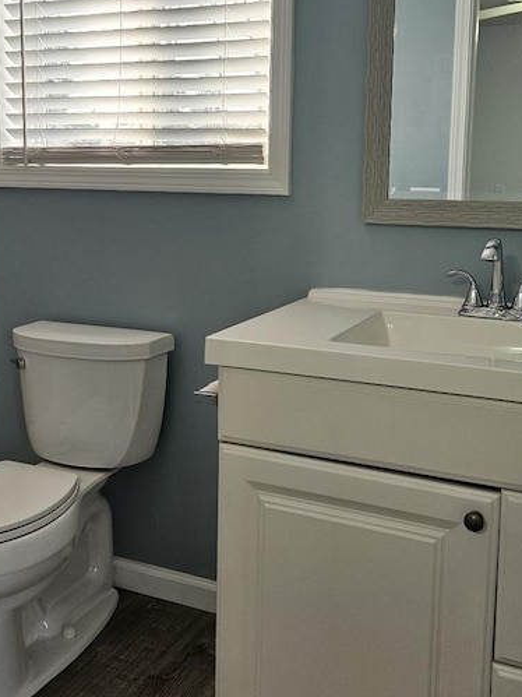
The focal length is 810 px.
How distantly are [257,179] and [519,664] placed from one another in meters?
1.19

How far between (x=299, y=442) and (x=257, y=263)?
25.9 inches

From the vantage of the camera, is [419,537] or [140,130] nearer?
[419,537]

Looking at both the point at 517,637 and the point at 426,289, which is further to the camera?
the point at 426,289

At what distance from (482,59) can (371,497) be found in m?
0.96

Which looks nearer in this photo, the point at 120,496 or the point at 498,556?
the point at 498,556

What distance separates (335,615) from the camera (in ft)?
5.06

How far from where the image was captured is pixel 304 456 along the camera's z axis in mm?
1527

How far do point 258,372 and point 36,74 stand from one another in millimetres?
1238

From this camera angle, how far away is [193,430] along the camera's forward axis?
2.21 meters

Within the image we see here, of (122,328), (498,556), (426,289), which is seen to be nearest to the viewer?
(498,556)

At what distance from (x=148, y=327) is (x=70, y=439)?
35cm

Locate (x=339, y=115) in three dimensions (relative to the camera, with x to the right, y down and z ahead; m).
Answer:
(0.19, -0.55, 1.88)

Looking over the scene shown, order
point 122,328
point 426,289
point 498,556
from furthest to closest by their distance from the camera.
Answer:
point 122,328
point 426,289
point 498,556

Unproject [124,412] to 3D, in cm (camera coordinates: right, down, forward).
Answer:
(-34, 16, 209)

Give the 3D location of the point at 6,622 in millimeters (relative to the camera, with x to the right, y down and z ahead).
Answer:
(-559, 595, 1865)

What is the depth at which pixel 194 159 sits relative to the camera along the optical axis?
2.06 meters

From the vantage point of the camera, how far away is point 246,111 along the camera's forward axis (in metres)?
1.99

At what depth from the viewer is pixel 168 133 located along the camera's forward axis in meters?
2.09

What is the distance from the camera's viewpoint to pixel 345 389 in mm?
1447

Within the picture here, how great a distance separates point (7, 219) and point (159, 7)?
30.3 inches

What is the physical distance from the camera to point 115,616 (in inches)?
89.5

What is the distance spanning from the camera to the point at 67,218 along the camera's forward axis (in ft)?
7.44
